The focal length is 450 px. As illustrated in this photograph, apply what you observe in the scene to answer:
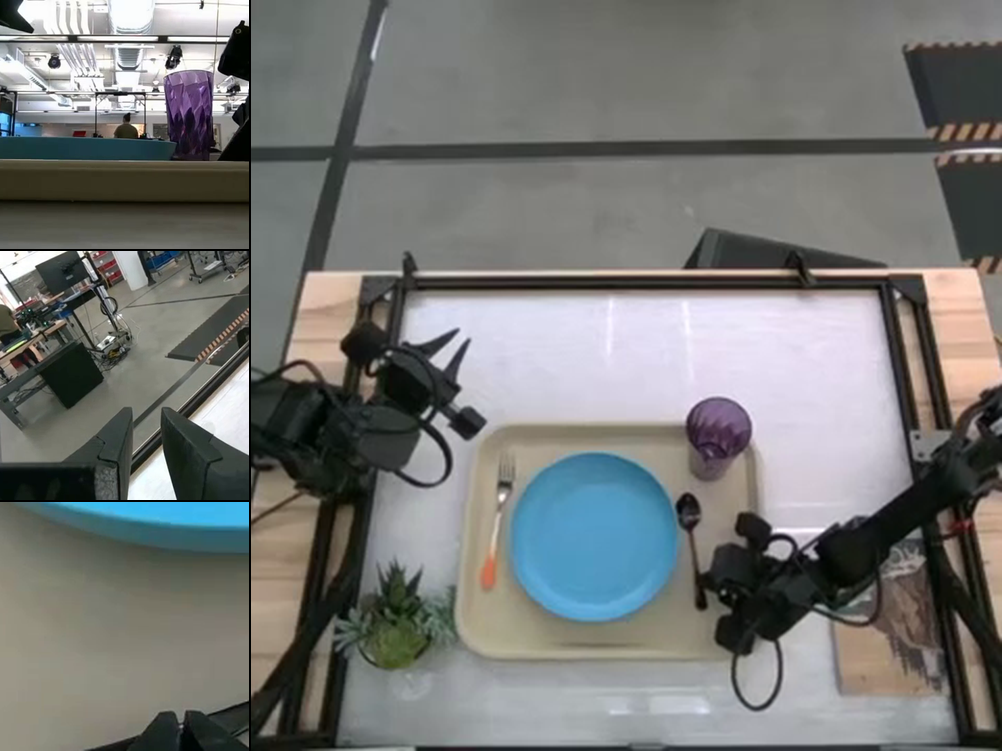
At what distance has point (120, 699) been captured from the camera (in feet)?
0.43

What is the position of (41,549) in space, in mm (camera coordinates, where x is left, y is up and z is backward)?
(29, 27, -162)

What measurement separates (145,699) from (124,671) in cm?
1.1

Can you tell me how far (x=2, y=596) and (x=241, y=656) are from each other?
3.22 inches

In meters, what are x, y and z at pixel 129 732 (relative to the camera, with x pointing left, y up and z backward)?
(-0.002, -0.030, -0.125)

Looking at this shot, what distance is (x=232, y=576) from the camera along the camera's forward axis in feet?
0.48

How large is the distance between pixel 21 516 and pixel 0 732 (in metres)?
0.08

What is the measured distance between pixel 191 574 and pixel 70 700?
57 mm

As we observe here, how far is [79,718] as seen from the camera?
0.425 ft

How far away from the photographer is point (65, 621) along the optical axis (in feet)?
0.48

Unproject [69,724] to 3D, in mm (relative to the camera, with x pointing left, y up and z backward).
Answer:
(16, -28, -129)

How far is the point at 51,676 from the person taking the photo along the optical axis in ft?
0.45

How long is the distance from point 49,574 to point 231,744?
3.74 inches

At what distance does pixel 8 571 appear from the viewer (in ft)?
0.52

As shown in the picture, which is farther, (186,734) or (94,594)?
(94,594)

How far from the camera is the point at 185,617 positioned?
0.14 meters

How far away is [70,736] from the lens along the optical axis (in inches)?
5.01

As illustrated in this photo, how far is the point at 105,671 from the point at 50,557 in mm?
49

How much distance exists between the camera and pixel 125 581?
0.15m

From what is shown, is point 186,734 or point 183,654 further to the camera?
point 183,654
